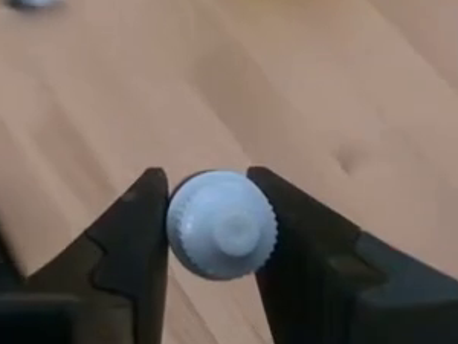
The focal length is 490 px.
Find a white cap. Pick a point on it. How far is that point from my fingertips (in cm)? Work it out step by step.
Where the fingertips would meet: pixel (214, 194), depth ≈ 10.9 cm
White cap: pixel (220, 227), depth ≈ 7.7 cm
Ahead = object depth - fingertip depth = 7.7 - 10.9 = -3.2 cm
Right of the fingertips ≈ -0.2 cm
Down from the fingertips ≈ 0.0 cm
Straight-line distance = sqrt(ahead^2 + right^2 + down^2) = sqrt((-3.2)^2 + (-0.2)^2 + 0.0^2) = 3.2 cm
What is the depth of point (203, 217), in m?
0.078
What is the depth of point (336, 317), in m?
0.064
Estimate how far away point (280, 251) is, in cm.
8.3
